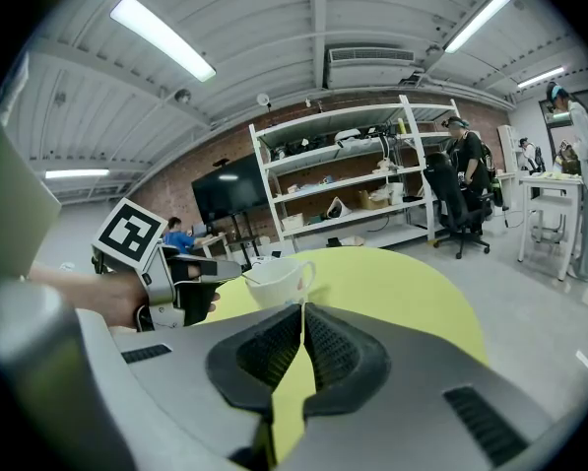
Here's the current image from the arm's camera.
how far the spot at (309, 201) from the dark screen at (229, 194)
(1) 73 centimeters
(2) 25 centimeters
(3) 43 centimeters
(4) 125 centimeters
(4)
What's the distance to the dark screen at (229, 194) from the camera position?
(1) 118 centimeters
(2) 670 centimeters
(3) 375 centimeters
(4) 210 centimeters
(4)
How far does the camera sit from the spot at (309, 201)?
(1) 239 centimeters
(2) 68 centimeters
(3) 450 centimeters
(4) 127 centimeters
(1)
distance camera the spot at (389, 220)
(1) 226 centimeters
(2) 157 centimeters
(1)
Tell me how far into the scene the spot at (400, 106) sits, measured from the camera.
(1) 66 centimeters
(2) 130 centimeters
(3) 184 centimeters
(4) 93 centimeters
(2)
From the camera's point of view, is the spot at (277, 254) more than 400 centimeters away?
(1) Yes
(2) No
(2)
Which of the two, the spot at (318, 123) or the spot at (188, 157), is further from the camera?
(1) the spot at (188, 157)
(2) the spot at (318, 123)
(1)
Let me know the depth of the spot at (406, 112).
(1) 81 centimeters
(2) 130 centimeters
(2)
